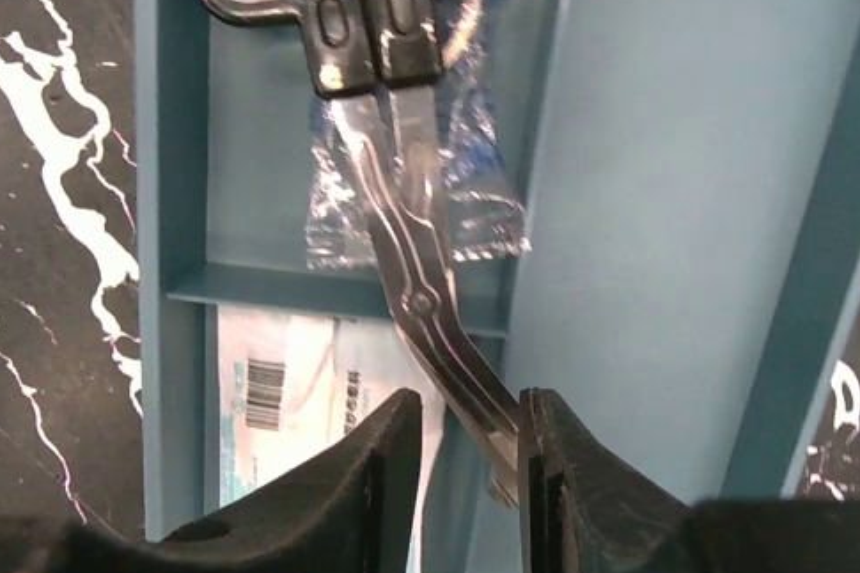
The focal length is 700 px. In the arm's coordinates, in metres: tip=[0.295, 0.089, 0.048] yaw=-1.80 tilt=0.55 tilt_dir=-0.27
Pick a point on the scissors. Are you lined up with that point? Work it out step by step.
Scissors: at (360, 13)
Going straight down, the gripper lands at: (468, 391)
Gap right in the image ≈ -0.020 m
Gap up in the image ≈ 0.076 m
Image right, in the arm's axes = (cos(yaw), sin(yaw)) = (cos(-1.80), sin(-1.80)) = (-0.227, -0.974)
Image up, in the arm's axes = (-sin(yaw), cos(yaw)) = (0.974, -0.227)
Move = gap right × image right + gap up × image up = -0.020 × (-0.227, -0.974) + 0.076 × (0.974, -0.227) = (0.079, 0.002) m
New position = tip + move = (0.295, 0.089) + (0.079, 0.002) = (0.374, 0.091) m
Length of the move = √(0.079² + 0.002²) = 0.079 m
Lined up (within 0.02 m)? 0.079 ≥ 0.02, so no
